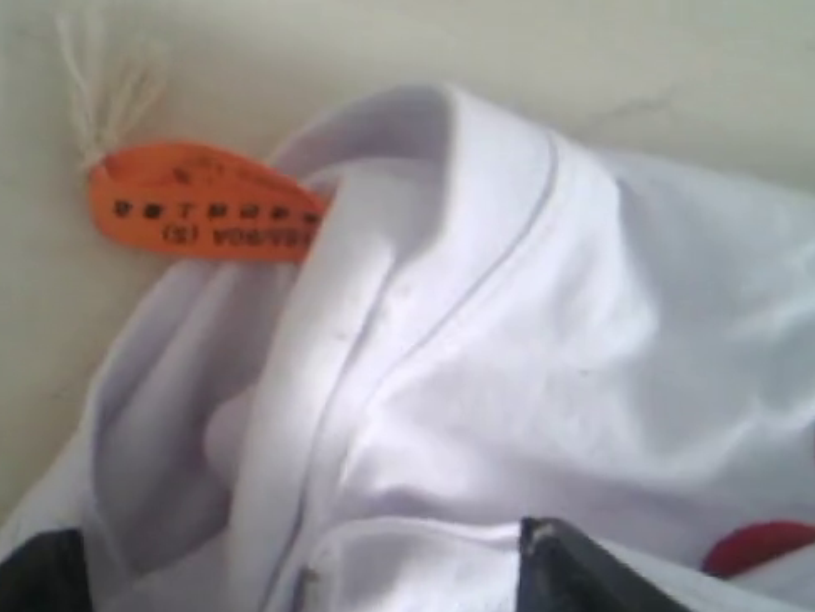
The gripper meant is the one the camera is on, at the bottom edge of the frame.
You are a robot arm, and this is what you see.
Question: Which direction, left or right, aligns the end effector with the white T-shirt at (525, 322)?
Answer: Right.

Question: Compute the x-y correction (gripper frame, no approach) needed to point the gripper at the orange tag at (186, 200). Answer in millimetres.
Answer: 18 mm left, 50 mm up.

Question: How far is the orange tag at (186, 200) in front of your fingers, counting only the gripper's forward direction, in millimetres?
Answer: 32 mm.

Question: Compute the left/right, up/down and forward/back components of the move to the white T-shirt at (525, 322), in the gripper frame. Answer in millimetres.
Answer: 37 mm right, 30 mm up, 30 mm forward.

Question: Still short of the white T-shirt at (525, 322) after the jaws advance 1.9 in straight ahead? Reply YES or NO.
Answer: NO.

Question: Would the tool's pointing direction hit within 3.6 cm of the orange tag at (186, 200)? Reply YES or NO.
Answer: NO.

